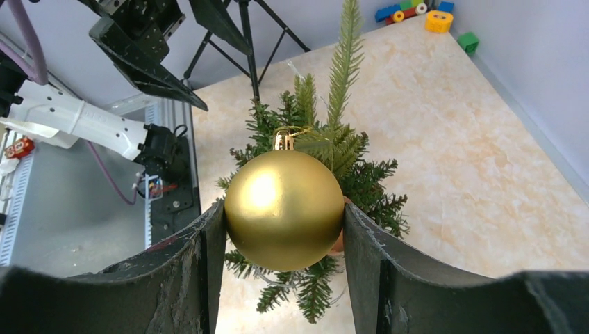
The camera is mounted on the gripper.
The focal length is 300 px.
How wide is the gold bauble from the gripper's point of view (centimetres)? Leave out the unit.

5.3

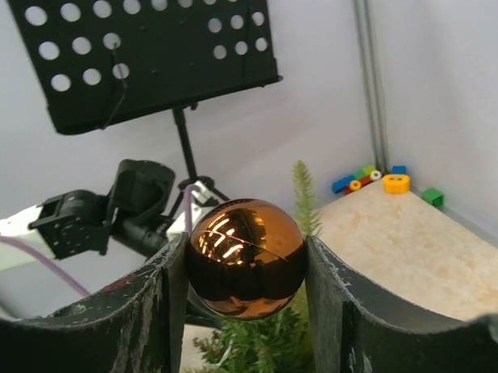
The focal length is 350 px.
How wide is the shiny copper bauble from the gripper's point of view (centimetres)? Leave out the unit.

4.4

